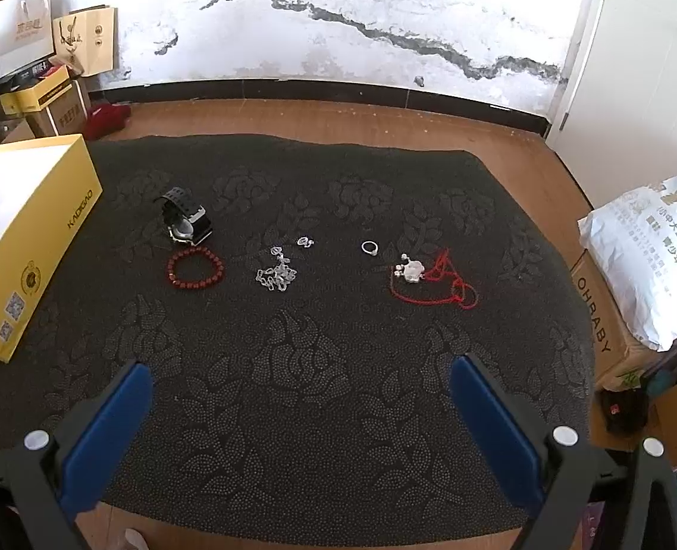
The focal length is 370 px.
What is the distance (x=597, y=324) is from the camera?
2.498 feet

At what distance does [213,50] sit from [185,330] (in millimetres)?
1560

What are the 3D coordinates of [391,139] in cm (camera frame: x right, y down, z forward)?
(23.0, -56.1, 144.1)

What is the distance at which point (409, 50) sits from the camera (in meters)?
1.408

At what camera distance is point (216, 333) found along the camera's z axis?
0.349 metres

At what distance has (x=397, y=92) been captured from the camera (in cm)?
156.5

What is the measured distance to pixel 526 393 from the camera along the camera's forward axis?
1.105 ft

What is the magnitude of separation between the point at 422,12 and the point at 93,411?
1724 mm

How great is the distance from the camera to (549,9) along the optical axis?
114.2 cm

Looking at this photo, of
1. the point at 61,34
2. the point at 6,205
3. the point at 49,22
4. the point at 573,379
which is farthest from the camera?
the point at 61,34

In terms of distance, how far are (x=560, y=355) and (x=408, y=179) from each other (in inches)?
13.14

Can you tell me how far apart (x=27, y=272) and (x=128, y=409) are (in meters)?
0.370

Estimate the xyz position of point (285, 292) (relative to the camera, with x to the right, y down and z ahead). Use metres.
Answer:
(-0.057, 0.019, 0.390)

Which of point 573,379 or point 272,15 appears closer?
point 573,379

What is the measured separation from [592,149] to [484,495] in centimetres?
162.4

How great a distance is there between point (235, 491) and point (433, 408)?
0.631 ft

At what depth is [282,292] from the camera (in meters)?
0.389

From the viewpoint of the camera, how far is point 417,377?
1.124 ft

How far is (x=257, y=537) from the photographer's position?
0.235 meters

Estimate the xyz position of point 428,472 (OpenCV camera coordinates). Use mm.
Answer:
(83, 174, 283)

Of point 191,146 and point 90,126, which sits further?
point 90,126

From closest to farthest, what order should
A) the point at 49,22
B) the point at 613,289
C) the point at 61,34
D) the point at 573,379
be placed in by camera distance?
the point at 573,379, the point at 613,289, the point at 49,22, the point at 61,34
